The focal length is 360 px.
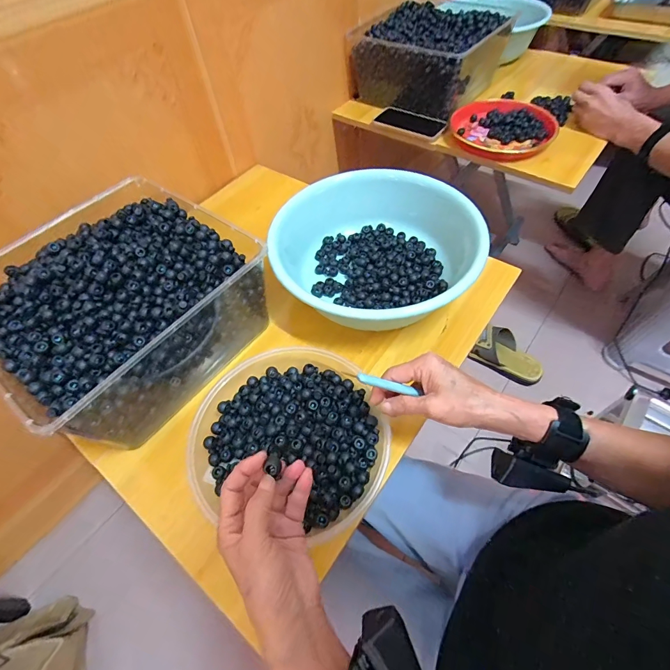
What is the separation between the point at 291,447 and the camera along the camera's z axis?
1.376 ft

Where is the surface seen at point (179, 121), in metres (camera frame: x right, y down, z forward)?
(-0.269, -0.369, 0.632)

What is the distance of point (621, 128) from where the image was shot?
73.1 cm

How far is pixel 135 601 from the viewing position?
2.842 ft

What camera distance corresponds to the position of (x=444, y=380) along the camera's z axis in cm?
35.0

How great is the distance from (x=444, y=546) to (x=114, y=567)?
85.7cm

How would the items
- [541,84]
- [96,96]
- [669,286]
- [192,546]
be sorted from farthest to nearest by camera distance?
1. [541,84]
2. [669,286]
3. [96,96]
4. [192,546]

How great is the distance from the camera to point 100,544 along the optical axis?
901mm

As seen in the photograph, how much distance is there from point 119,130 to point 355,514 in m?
0.654

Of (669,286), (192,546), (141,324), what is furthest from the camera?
(669,286)

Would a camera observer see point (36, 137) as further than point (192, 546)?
Yes

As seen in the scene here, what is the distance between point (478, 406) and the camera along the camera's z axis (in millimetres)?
337

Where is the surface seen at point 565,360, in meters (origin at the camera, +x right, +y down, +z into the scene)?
(0.654, 0.072, 1.036)

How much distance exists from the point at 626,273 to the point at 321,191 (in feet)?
3.426

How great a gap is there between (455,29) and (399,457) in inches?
34.52

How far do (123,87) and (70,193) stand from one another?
177mm

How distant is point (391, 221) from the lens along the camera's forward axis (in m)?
0.628

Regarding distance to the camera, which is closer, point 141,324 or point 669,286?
point 141,324

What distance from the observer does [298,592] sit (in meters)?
0.271

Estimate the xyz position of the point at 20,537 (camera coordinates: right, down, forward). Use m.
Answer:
(-0.693, 0.447, 0.804)

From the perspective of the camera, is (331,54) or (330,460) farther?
(331,54)

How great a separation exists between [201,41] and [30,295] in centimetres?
50.1

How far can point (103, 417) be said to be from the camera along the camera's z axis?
388mm
